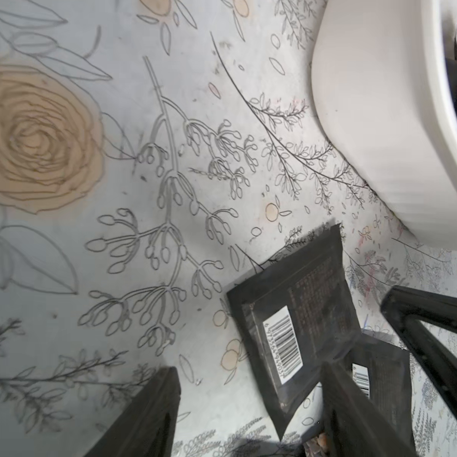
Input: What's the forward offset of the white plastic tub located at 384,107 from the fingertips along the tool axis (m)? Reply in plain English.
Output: In the pointing direction, the distance still to close between the jaws and the white plastic tub located at 384,107 is 0.063 m.
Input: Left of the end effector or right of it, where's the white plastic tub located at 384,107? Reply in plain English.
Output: The lateral correction needed for the white plastic tub located at 384,107 is to the right.
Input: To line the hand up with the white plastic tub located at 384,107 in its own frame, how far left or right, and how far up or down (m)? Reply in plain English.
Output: The sideways and vertical offset from the gripper's axis to the white plastic tub located at 384,107 is 0.062 m to the right and 0.082 m up.
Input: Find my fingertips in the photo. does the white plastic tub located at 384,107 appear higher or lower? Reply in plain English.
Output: In the photo, the white plastic tub located at 384,107 appears higher than the fingertips.
